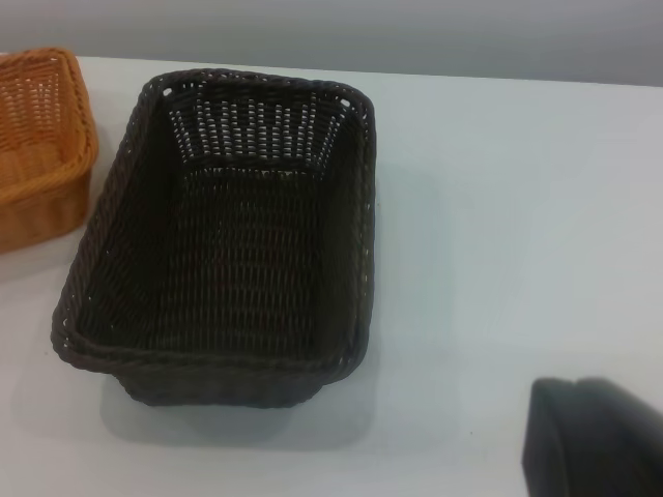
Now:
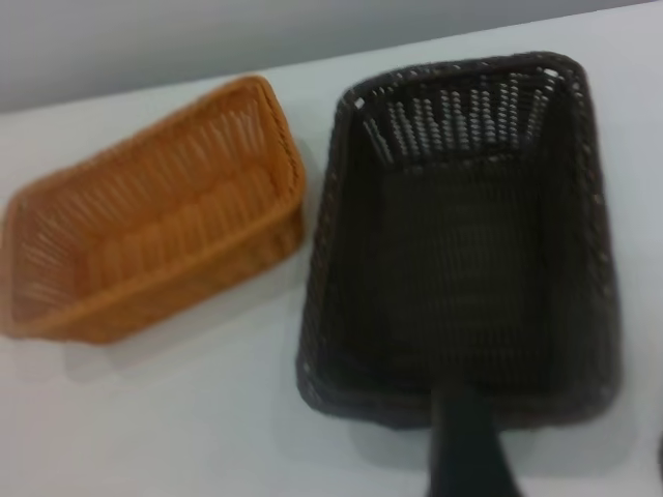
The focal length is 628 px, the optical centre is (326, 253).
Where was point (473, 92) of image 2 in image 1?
[278, 107]
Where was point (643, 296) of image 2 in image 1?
[396, 304]
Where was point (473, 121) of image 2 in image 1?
[275, 134]
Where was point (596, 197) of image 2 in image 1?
[368, 205]
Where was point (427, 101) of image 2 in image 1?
[234, 106]
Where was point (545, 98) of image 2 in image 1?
[338, 125]
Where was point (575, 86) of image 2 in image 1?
[364, 117]
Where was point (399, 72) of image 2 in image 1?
[210, 72]
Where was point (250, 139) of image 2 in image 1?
[45, 111]
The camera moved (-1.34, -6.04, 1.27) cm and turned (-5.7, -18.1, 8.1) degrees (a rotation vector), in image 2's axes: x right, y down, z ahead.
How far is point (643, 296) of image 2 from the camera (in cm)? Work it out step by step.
Match in image 1: (396, 304)
Lens distortion: small
Corrected for the turn = (396, 304) rotated by (5.7, 18.1, -8.1) degrees = (613, 217)
Disparity in y = 217 - 296 = -79 px
Pixels from centre = 217 - 253 = -36 px
Depth = (focal length · move down - pixels from centre · move ahead) / disparity = (628 · (-6.04) - (-36) · 1.27) / (-79) = (-3793.12 - (-45.72)) / (-79) = -3747.4 / (-79) = 47.4 cm
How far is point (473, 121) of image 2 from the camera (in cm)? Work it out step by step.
Match in image 1: (275, 134)
Lens distortion: small
Corrected for the turn = (275, 134) rotated by (5.7, 18.1, -8.1) degrees = (455, 59)
Disparity in y = 59 - 121 = -62 px
Pixels from centre = 59 - 253 = -194 px
Depth = (focal length · move down - pixels from centre · move ahead) / disparity = (628 · (-6.04) - (-194) · 1.27) / (-62) = (-3793.12 - (-246.38)) / (-62) = -3546.74 / (-62) = 57.2 cm
